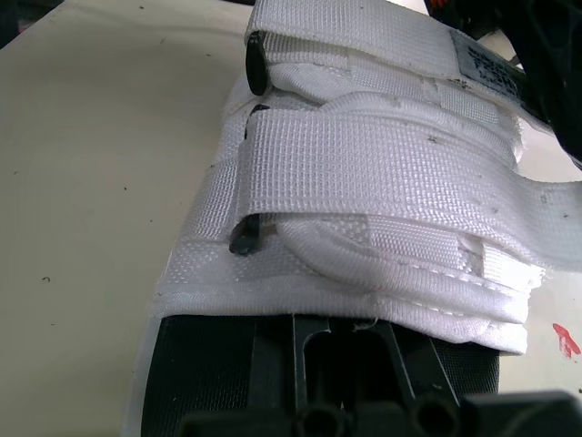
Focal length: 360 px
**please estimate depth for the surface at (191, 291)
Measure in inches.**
That's 2.9 in.

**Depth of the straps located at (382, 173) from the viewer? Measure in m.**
I'd estimate 0.068 m.

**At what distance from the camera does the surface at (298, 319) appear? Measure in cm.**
Somewhere near 6.5 cm.

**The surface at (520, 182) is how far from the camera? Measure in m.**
About 0.086 m from the camera.

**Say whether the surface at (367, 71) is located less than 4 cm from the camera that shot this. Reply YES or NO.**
NO.

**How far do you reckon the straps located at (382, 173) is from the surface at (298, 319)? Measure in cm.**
Somewhere around 3.1 cm.

